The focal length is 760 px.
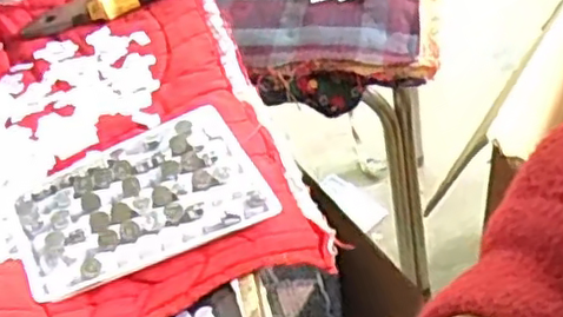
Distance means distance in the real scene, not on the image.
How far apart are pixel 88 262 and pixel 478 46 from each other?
1.361 metres

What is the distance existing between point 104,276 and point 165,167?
7.7cm

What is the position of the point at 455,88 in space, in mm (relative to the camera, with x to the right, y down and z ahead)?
(362, -145, 1597)

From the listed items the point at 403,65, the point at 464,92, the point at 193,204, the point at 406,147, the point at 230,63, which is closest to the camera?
the point at 193,204

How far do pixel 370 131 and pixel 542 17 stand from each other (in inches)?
22.22

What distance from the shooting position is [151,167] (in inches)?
16.69

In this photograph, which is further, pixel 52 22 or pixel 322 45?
pixel 322 45

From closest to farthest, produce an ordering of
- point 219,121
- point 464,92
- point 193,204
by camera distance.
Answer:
point 193,204 → point 219,121 → point 464,92

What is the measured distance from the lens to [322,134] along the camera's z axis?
1389 mm

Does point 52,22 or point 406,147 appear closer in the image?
point 52,22

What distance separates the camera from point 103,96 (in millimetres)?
479

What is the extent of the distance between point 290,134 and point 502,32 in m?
0.522

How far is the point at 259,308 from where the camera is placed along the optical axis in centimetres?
36.9

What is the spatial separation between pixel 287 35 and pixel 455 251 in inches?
20.72

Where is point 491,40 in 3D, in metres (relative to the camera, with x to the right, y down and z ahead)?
(0.441, -0.248, 1.607)

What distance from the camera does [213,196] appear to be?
40.7 centimetres

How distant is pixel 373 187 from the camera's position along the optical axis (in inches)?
53.14

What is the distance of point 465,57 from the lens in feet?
5.251

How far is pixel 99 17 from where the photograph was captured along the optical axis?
534 mm

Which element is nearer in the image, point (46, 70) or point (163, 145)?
point (163, 145)

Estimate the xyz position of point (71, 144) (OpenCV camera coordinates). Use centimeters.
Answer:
(-12.6, -0.8, 45.1)

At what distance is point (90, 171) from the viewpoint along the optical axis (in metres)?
0.427

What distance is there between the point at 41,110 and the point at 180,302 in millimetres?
185
